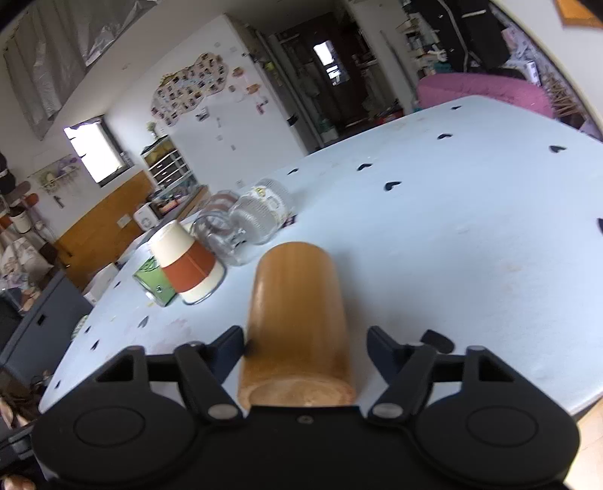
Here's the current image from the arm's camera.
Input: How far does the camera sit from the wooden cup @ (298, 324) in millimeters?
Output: The camera is 135 mm from the wooden cup @ (298, 324).
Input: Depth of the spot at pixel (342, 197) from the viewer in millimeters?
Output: It's 404 mm away.
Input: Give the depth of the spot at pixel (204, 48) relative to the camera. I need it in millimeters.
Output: About 1866 mm from the camera.
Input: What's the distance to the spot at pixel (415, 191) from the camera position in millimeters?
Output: Its depth is about 324 mm.
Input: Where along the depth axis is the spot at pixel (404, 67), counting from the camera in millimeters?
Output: Approximately 1786 mm.
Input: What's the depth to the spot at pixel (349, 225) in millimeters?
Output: About 338 mm from the camera.
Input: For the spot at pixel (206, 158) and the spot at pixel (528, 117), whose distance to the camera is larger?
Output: the spot at pixel (206, 158)
